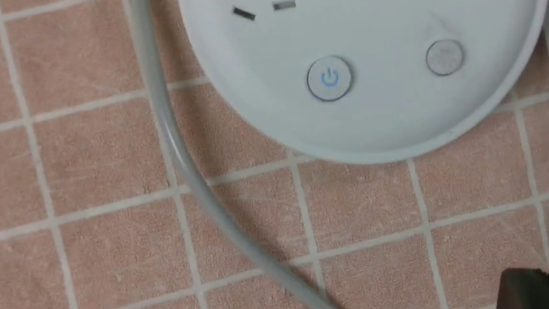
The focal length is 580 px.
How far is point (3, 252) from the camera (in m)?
0.24
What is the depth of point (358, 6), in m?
0.22
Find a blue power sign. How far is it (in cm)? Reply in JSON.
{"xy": [329, 79], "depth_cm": 21.9}
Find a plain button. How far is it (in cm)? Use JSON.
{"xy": [445, 57], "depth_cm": 22.5}
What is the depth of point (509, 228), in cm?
25.7
